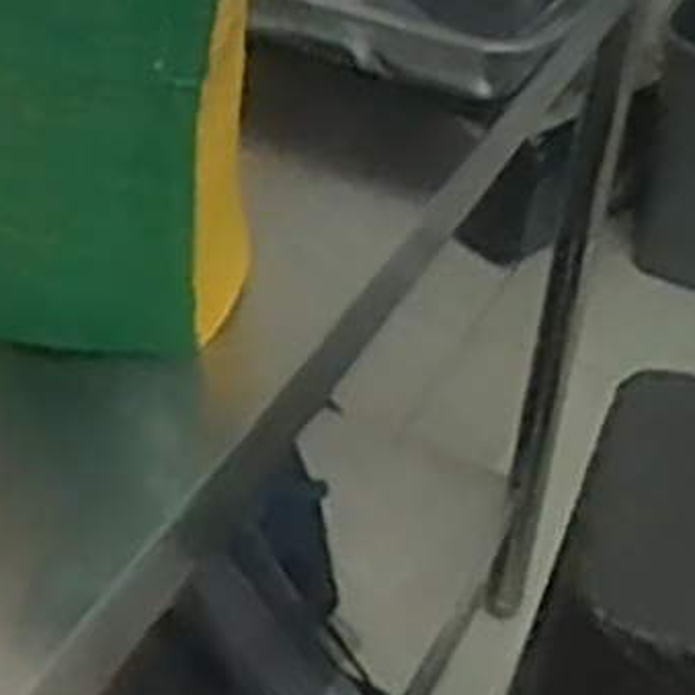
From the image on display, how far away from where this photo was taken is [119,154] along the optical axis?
1.887 ft

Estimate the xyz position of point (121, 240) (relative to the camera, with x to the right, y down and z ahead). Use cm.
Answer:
(-8.6, -4.1, 59.7)

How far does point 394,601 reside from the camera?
1.65 metres

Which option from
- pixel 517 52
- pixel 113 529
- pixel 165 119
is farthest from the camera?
pixel 517 52

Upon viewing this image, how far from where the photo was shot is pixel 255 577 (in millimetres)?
1245

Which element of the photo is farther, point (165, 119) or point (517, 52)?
point (517, 52)

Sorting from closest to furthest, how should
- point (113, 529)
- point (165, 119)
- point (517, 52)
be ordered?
point (165, 119) < point (113, 529) < point (517, 52)

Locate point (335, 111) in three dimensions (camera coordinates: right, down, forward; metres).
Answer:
(-0.006, -0.124, 0.822)

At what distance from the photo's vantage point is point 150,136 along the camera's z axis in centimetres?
56.9

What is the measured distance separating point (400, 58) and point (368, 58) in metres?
0.02

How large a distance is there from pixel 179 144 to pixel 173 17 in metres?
0.05

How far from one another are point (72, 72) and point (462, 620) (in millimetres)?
1150

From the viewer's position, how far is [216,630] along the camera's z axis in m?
1.23

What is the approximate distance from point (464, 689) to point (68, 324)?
1108 millimetres

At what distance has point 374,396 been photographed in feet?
5.26

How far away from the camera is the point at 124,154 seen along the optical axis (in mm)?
575

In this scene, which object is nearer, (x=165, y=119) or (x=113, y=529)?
(x=165, y=119)

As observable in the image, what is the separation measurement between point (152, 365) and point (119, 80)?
0.13 meters

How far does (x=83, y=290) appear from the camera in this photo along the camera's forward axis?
61.0cm

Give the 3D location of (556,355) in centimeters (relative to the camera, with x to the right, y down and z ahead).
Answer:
(17.8, 0.6, 136.7)

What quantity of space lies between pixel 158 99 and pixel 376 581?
1146 mm

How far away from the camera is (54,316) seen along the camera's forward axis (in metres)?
0.62
